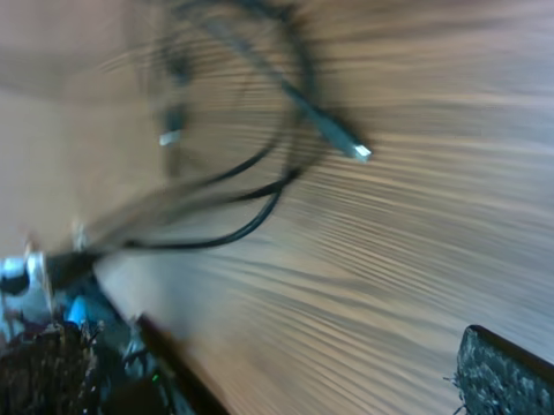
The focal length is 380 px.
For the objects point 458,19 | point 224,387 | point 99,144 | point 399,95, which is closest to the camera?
point 458,19

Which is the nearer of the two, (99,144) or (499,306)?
(499,306)

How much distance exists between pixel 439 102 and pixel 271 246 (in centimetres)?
15.0

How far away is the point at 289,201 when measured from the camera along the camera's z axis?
23.9 cm

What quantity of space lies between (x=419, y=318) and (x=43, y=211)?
2.848ft

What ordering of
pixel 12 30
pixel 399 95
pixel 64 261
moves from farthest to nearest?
pixel 64 261
pixel 12 30
pixel 399 95

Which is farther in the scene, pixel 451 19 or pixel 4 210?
pixel 4 210

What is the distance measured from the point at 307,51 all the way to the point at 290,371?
21.7cm

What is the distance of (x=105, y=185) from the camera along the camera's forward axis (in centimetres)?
60.7

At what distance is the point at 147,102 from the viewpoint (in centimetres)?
40.0

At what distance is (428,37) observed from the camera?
14.9 centimetres

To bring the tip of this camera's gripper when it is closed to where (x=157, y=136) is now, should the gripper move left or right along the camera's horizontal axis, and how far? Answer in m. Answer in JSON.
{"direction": "left", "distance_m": 0.125}

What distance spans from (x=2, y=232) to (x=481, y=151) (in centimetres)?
91.9

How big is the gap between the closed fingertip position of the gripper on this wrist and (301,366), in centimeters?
18.3

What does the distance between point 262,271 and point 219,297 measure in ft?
0.281

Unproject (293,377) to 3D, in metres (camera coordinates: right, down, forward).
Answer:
(0.012, 0.123, 0.271)

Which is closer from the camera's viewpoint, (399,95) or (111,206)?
(399,95)

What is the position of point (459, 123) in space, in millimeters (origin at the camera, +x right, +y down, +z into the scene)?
(72, -33, 146)

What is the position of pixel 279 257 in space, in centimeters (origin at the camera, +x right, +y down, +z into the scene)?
(0.2, 3.4, 25.8)

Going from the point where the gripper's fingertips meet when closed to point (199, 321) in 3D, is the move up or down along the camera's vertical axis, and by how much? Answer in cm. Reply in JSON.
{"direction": "down", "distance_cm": 8.5}

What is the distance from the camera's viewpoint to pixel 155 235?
0.454 m

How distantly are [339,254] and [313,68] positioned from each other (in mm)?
103

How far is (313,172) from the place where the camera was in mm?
217

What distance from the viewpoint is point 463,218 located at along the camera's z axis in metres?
0.151

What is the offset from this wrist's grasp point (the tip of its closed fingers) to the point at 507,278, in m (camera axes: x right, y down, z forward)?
(0.088, -0.007, 0.047)

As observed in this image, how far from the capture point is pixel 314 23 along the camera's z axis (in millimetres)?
195

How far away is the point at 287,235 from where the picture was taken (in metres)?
0.247
